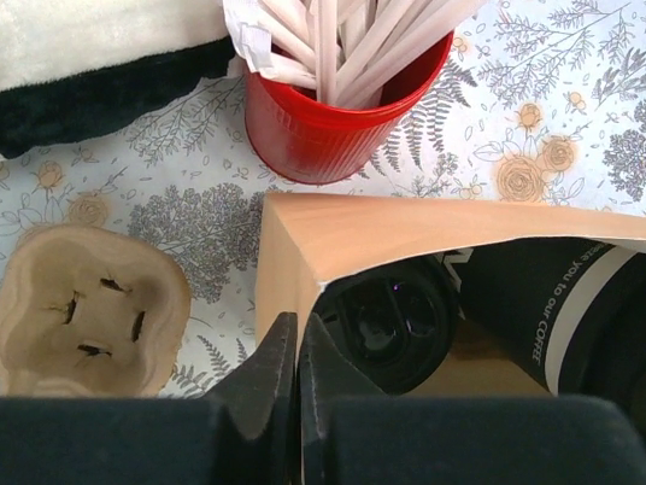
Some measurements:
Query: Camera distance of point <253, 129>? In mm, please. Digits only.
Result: 353
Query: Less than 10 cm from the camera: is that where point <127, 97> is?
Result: No
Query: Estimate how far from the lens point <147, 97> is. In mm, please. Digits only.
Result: 300
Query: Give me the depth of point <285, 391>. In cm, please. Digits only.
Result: 8.8
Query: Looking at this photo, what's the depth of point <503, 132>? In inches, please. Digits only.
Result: 16.7
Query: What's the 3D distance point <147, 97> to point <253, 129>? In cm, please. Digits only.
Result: 7.7
